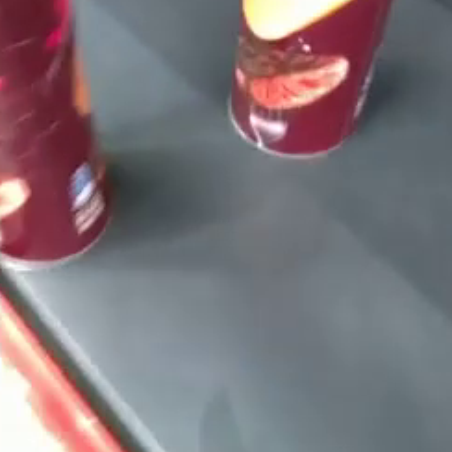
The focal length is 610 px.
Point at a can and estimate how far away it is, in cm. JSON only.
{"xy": [317, 0], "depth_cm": 21.4}
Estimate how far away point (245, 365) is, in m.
0.253
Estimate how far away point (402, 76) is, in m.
0.324
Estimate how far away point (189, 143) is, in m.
0.309
